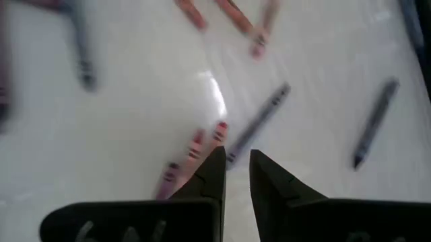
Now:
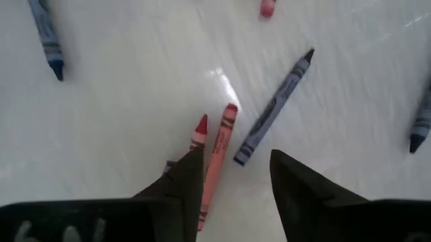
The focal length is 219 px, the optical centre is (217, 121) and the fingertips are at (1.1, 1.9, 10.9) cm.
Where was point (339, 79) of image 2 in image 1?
[307, 110]
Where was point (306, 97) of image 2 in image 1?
[281, 121]
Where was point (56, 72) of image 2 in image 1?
[86, 84]
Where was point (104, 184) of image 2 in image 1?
[116, 180]
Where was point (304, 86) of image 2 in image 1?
[280, 113]
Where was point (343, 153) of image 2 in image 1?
[304, 167]
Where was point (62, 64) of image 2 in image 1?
[90, 77]
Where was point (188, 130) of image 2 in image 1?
[187, 140]
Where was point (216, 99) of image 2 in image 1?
[211, 118]
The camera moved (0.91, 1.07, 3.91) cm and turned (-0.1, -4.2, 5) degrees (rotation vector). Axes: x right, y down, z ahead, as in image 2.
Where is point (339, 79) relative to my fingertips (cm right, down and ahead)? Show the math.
Match in image 1: (307, 110)
Lens distortion: small
With the camera's turn undone = (307, 110) rotated by (0.1, 4.2, -5) degrees = (325, 100)
Parallax in y = 100 - 79 = 21 px
Pixels from centre = 100 - 121 = -21 px
Depth = (focal length · move down - pixels from centre · move ahead) / parallax = (219 · 1.07 - (-21) · 3.91) / 21 = (234.33 - (-82.11)) / 21 = 316.44 / 21 = 15.1 cm
Right of the camera = (x - centre x) · depth / focal length = (339 - 217) · 15.1 / 219 = 8.4 cm
Down from the camera = (y - centre y) · depth / focal length = (79 - 121) · 15.1 / 219 = -2.9 cm
From the fingertips = (right, down, depth) - fingertips = (8.4, -2.9, 15.1) - (1.1, 1.9, 10.9) = (7.3, -4.8, 4.2) cm
Would the fingertips close on that exact spot? no
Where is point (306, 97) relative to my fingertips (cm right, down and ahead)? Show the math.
Match in image 1: (281, 121)
Lens distortion: small
With the camera's turn undone = (281, 121) rotated by (0.1, 4.2, -5) degrees = (299, 114)
Parallax in y = 114 - 97 = 17 px
Pixels from centre = 114 - 121 = -7 px
Depth = (focal length · move down - pixels from centre · move ahead) / parallax = (219 · 1.07 - (-7) · 3.91) / 17 = (234.33 - (-27.37)) / 17 = 261.7 / 17 = 15.4 cm
Right of the camera = (x - centre x) · depth / focal length = (306 - 217) · 15.4 / 219 = 6.3 cm
Down from the camera = (y - centre y) · depth / focal length = (97 - 121) · 15.4 / 219 = -1.7 cm
From the fingertips = (right, down, depth) - fingertips = (6.3, -1.7, 15.4) - (1.1, 1.9, 10.9) = (5.2, -3.6, 4.5) cm
Would the fingertips close on that exact spot? no
